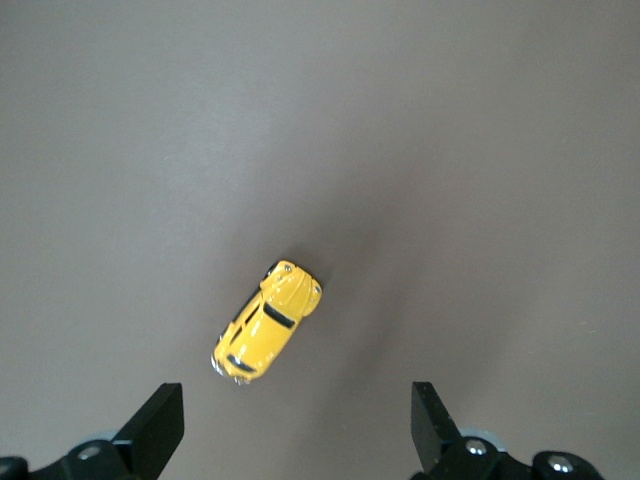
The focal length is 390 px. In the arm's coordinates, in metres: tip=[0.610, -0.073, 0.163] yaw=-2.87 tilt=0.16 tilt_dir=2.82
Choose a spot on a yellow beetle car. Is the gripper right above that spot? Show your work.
Yellow beetle car: at (287, 295)
Where the gripper would land: (284, 288)
Gap right in the picture ~ 0.002 m
Gap up in the picture ~ -0.006 m
Picture right, in the arm's axes = (cos(yaw), sin(yaw)) = (cos(-2.87), sin(-2.87)) = (-0.963, -0.268)
Picture up, in the arm's axes = (-sin(yaw), cos(yaw)) = (0.268, -0.963)
Move = gap right * picture right + gap up * picture up = 0.002 * (-0.963, -0.268) + (-0.006) * (0.268, -0.963) = (-0.004, 0.005) m
Goal = tip + move = (0.610, -0.073) + (-0.004, 0.005) = (0.606, -0.068) m
Length of the move = sqrt((-0.004)**2 + 0.005**2) = 0.006 m
Lined up (within 0.02 m)? 0.006 < 0.02, so yes
